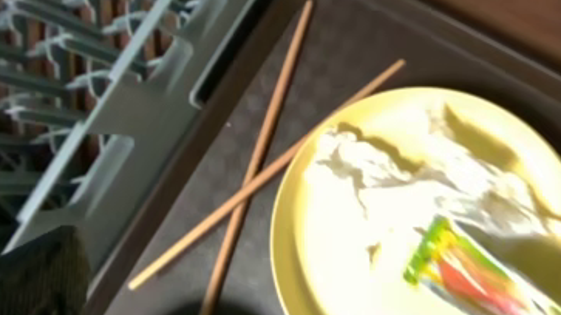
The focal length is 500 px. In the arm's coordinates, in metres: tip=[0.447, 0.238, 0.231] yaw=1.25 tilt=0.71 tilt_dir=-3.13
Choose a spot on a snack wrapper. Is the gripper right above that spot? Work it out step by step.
Snack wrapper: pixel (453, 267)
Going straight down, the gripper lands at: (428, 231)
Offset right in the image ≈ 0.013 m
Offset up in the image ≈ -0.020 m
Image right, in the arm's axes = (cos(yaw), sin(yaw)) = (cos(1.25), sin(1.25)) = (0.315, 0.949)
Image up, in the arm's axes = (-sin(yaw), cos(yaw)) = (-0.949, 0.315)
Move = offset right × image right + offset up × image up = 0.013 × (0.315, 0.949) + (-0.020) × (-0.949, 0.315) = (0.023, 0.006) m
Target = tip + move = (0.447, 0.238) + (0.023, 0.006) = (0.470, 0.244) m
Length of the move = √(0.023² + 0.006²) = 0.024 m
Lined up (within 0.02 m)? 0.024 ≥ 0.02, so no
